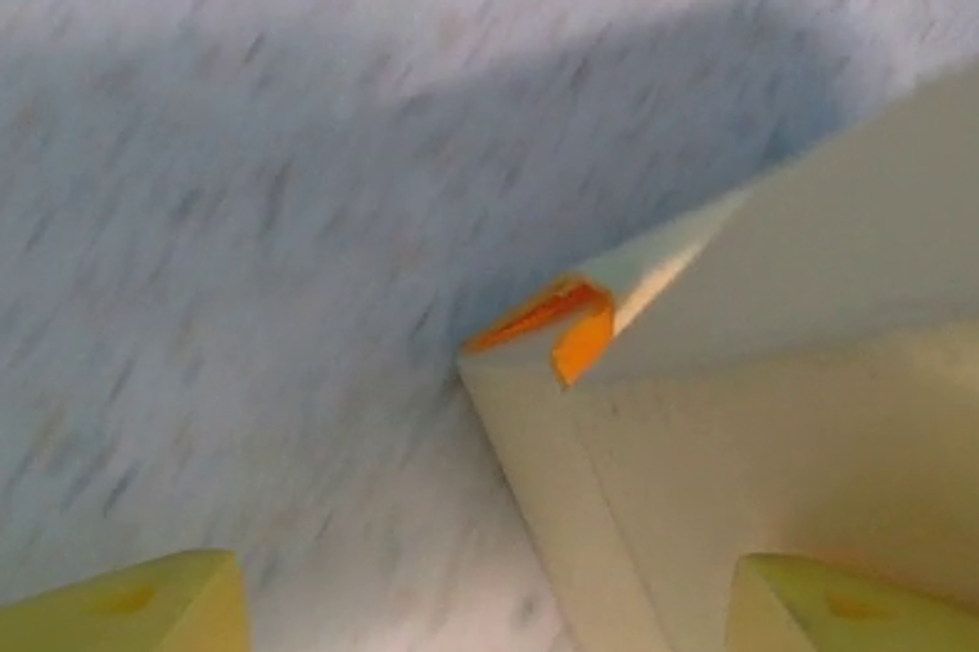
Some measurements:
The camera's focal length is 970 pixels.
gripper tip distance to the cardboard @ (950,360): 4.8 centimetres
